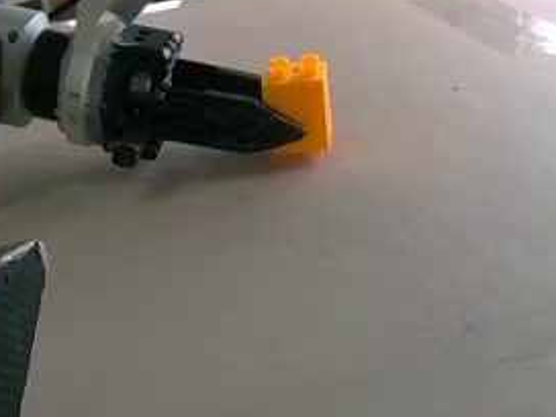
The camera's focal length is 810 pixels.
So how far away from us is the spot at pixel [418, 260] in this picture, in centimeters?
Approximately 31.6 cm
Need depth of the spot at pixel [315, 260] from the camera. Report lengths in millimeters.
Approximately 324 mm
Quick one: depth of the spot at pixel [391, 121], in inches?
Approximately 16.8 in
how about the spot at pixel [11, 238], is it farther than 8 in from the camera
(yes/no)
Yes
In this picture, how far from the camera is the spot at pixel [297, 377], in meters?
Approximately 0.267 m
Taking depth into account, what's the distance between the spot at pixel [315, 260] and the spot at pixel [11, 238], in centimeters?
Approximately 14.2 cm
